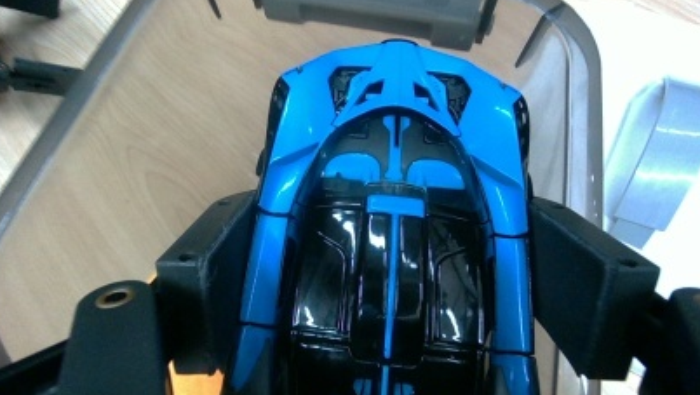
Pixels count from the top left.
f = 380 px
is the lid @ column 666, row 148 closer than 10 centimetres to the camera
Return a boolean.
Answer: false
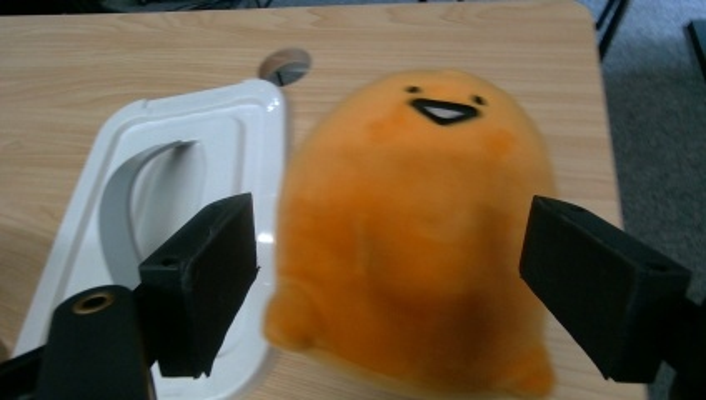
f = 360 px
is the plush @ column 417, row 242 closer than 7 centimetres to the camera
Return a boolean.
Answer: false
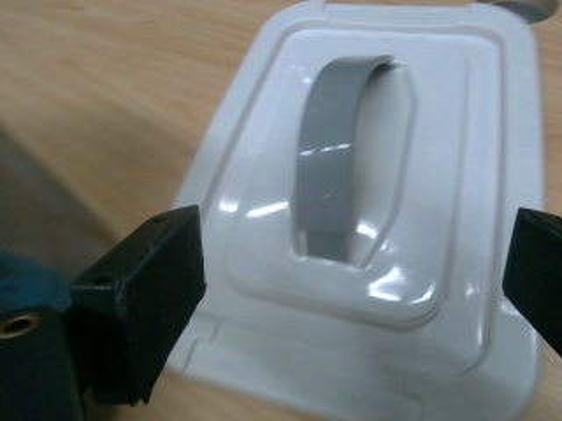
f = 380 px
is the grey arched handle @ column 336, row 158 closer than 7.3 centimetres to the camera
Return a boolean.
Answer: false
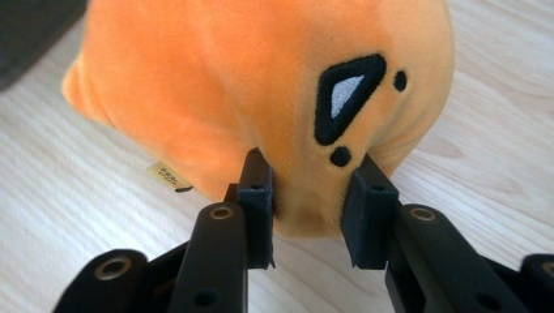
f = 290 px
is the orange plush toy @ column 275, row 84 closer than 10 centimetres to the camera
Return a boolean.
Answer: true
